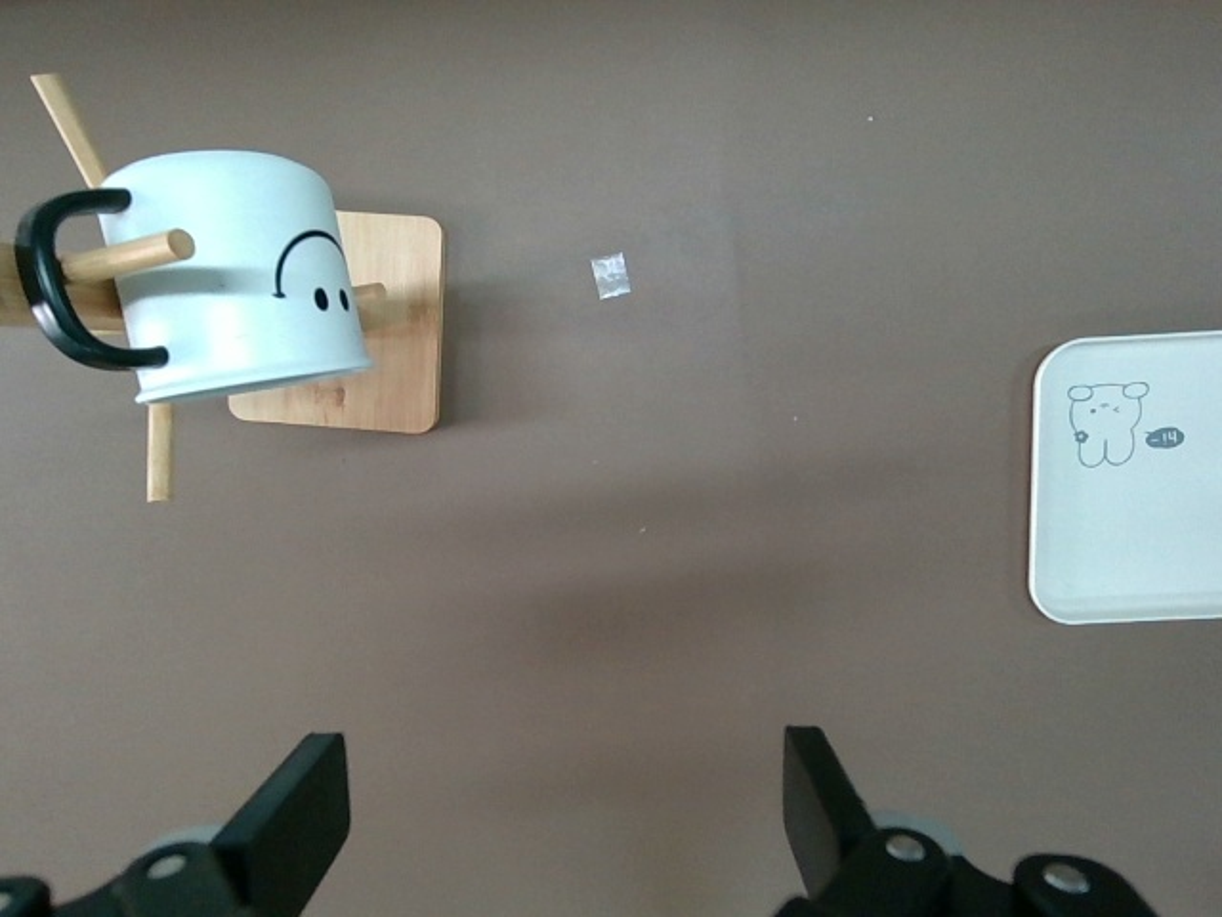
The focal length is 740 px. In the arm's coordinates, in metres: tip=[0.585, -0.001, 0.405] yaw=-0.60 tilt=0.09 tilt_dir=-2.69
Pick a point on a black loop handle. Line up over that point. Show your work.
Black loop handle: at (41, 268)
Spot straight below the gripper: (628, 458)
Error right in the picture ≈ -0.183 m
Error up in the picture ≈ 0.116 m
Picture right, in the arm's axes = (cos(yaw), sin(yaw)) = (cos(-0.60), sin(-0.60)) = (0.825, -0.565)
Picture up, in the arm's axes = (-sin(yaw), cos(yaw)) = (0.565, 0.825)
Move = error right × picture right + error up × picture up = -0.183 × (0.825, -0.565) + 0.116 × (0.565, 0.825) = (-0.085, 0.199) m
Goal = tip + move = (0.585, -0.001) + (-0.085, 0.199) = (0.500, 0.198) m
Length of the move = √((-0.085)² + 0.199²) = 0.216 m
Lined up to begin with (within 0.02 m)? 0.216 ≥ 0.02, so no
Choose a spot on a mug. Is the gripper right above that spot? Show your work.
Mug: at (256, 314)
Spot straight below the gripper: (628, 458)
Error right in the picture ≈ -0.130 m
Error up in the picture ≈ 0.102 m
Picture right, in the arm's axes = (cos(yaw), sin(yaw)) = (cos(-0.60), sin(-0.60)) = (0.825, -0.565)
Picture up, in the arm's axes = (-sin(yaw), cos(yaw)) = (0.565, 0.825)
Move = error right × picture right + error up × picture up = -0.130 × (0.825, -0.565) + 0.102 × (0.565, 0.825) = (-0.050, 0.158) m
Goal = tip + move = (0.585, -0.001) + (-0.050, 0.158) = (0.535, 0.157) m
Length of the move = √((-0.050)² + 0.158²) = 0.166 m
Lined up (within 0.02 m)? 0.166 ≥ 0.02, so no
